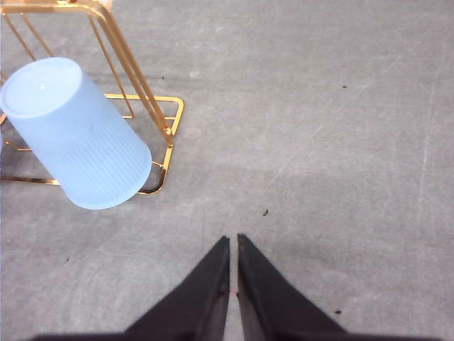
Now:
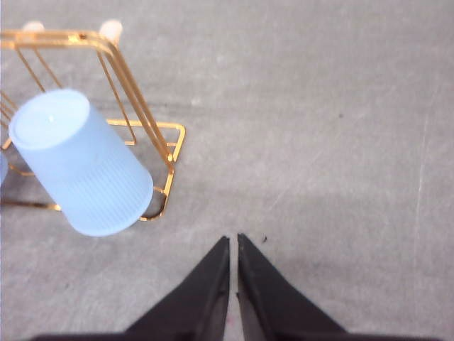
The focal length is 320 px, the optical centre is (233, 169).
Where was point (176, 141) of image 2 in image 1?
[174, 114]
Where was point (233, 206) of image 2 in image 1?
[234, 179]
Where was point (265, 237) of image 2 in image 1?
[266, 210]
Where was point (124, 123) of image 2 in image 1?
[121, 97]
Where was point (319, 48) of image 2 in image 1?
[322, 17]
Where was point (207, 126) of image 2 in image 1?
[206, 99]
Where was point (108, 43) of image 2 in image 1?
[99, 6]
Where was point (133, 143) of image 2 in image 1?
[130, 116]
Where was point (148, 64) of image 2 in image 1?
[144, 35]
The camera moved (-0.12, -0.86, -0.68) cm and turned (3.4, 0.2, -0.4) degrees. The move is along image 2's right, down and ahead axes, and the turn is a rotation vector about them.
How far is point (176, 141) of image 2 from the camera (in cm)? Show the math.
Same point in image 1: (174, 114)
Lens distortion: small
With the camera's turn undone = (174, 114) rotated by (-3.4, -0.2, 0.4) degrees = (174, 133)
Shift in y = 133 - 141 = -8 px, too small to triangulate
Depth by eye ≈ 39.1 cm
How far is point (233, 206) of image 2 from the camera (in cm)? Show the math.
Same point in image 1: (234, 179)
Lens distortion: small
With the camera's turn undone = (234, 179) rotated by (-3.4, -0.2, 0.4) degrees = (233, 198)
Shift in y = 198 - 206 = -8 px, too small to triangulate
Depth by eye ≈ 33.8 cm
